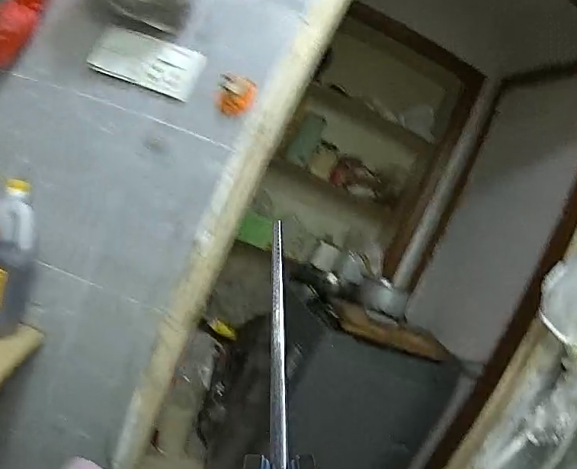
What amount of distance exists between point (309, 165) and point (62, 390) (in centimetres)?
149.9

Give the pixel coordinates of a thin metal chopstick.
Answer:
(280, 351)

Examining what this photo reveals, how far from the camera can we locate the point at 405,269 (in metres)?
2.019

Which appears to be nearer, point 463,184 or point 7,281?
point 7,281

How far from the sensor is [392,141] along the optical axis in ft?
7.065

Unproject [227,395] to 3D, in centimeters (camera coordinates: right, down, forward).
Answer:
(-24.0, 62.4, 175.4)

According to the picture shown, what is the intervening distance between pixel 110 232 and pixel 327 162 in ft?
4.728

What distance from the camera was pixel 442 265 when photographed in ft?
5.865

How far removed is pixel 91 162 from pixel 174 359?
37.7 cm

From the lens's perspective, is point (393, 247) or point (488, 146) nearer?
point (488, 146)

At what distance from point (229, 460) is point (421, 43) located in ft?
6.268

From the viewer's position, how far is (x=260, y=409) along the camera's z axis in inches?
54.06

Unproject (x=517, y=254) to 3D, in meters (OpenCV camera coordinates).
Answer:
(0.713, 0.031, 1.357)

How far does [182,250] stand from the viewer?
0.771 m

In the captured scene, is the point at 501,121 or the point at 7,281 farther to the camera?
the point at 501,121

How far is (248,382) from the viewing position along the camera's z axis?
5.218 feet

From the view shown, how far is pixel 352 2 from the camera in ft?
6.294

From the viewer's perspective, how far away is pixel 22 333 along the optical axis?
2.324 ft
